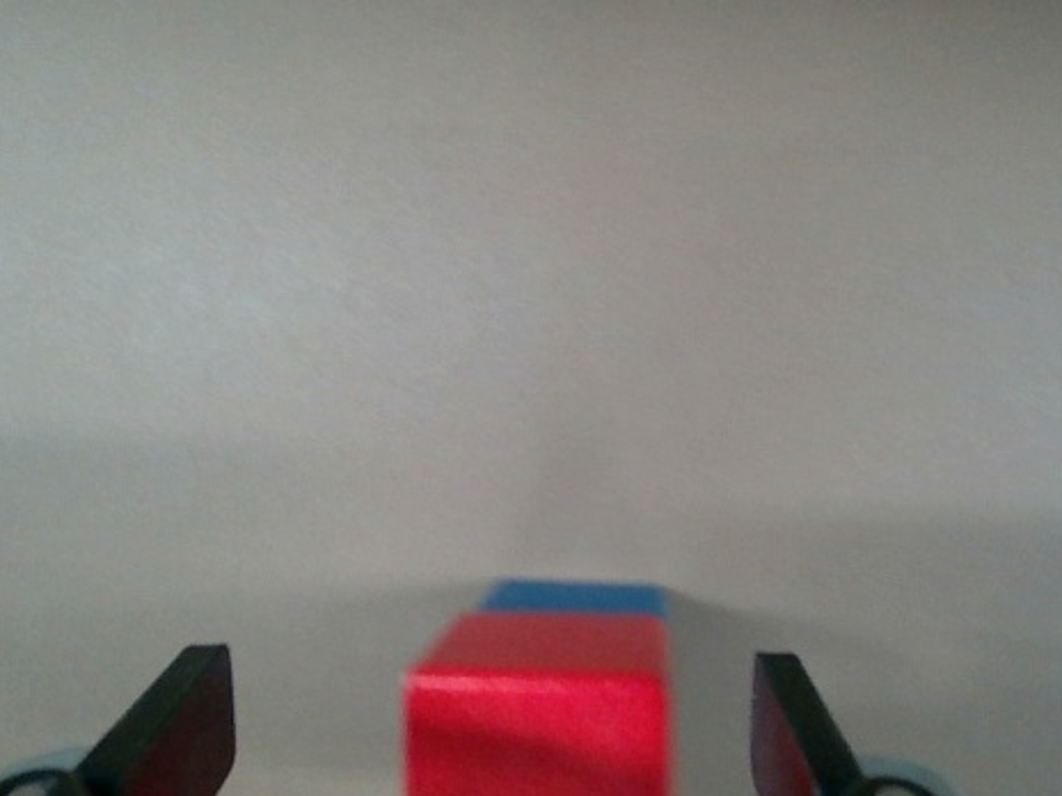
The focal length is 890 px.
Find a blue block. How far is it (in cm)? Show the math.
Pixel: (582, 598)
Opposite edges: (489, 593), (665, 600)
Size in pixels = sqrt((665 - 489)^2 + (600 - 593)^2) = 176 px
Actual size: about 4.9 cm
Distance = focal length * actual size / size in pixels = 890 * 4.9 / 176 = 24.8 cm
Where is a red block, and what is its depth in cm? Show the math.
Pixel: (536, 712)
Opposite edges: (406, 753), (669, 753)
Size in pixels = 669 - 406 = 263 px
Actual size: about 5.0 cm
Distance = focal length * actual size / size in pixels = 890 * 5.0 / 263 = 16.9 cm
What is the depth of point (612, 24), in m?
0.268
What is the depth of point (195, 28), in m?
0.283
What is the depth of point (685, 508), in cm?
25.7
